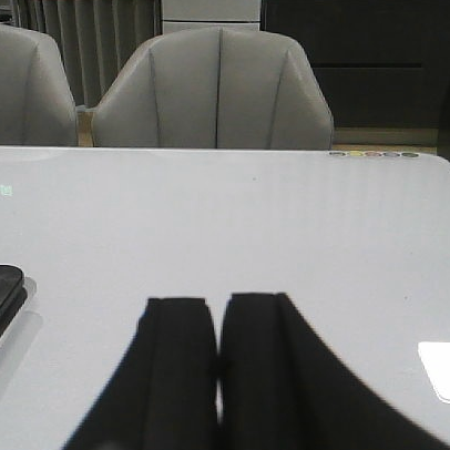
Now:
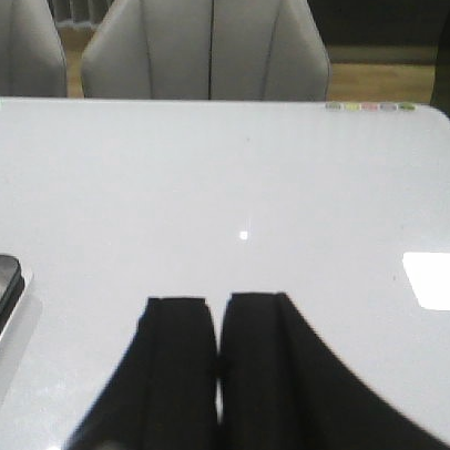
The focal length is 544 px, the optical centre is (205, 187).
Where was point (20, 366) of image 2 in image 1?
[17, 373]
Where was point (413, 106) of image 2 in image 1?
[417, 154]
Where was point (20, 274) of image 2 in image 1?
[22, 285]
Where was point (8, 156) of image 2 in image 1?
[16, 192]
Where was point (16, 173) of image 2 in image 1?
[23, 206]
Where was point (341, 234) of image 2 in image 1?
[350, 260]
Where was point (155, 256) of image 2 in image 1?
[160, 277]
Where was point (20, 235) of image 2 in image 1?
[24, 258]
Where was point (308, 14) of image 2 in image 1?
[311, 74]
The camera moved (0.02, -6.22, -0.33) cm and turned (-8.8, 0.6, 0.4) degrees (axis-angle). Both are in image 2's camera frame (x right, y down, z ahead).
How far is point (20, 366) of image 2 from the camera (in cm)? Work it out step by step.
In image 1: (17, 373)
Lens distortion: small
Corrected for the turn = (17, 373) rotated by (8.8, -0.6, -0.4) degrees = (19, 285)
Shift in y = 285 − 366 = -81 px
Pixels from centre = 285 − 187 = 98 px
Depth = (focal length × move down − pixels from centre × move ahead) ÷ shift = (544 × (-6.22) − 98 × (-0.33)) ÷ (-81) = (-3383.68 − (-32.34)) ÷ (-81) = -3351.34 ÷ (-81) = 41.4 cm
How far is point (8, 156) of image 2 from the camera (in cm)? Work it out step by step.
In image 1: (16, 192)
Lens distortion: small
Corrected for the turn = (16, 192) rotated by (8.8, -0.6, -0.4) degrees = (7, 109)
Shift in y = 109 − 156 = -47 px
Pixels from centre = 109 − 187 = -78 px
Depth = (focal length × move down − pixels from centre × move ahead) ÷ shift = (544 × (-6.22) − (-78) × (-0.33)) ÷ (-47) = (-3383.68 − 25.74) ÷ (-47) = -3409.42 ÷ (-47) = 72.5 cm
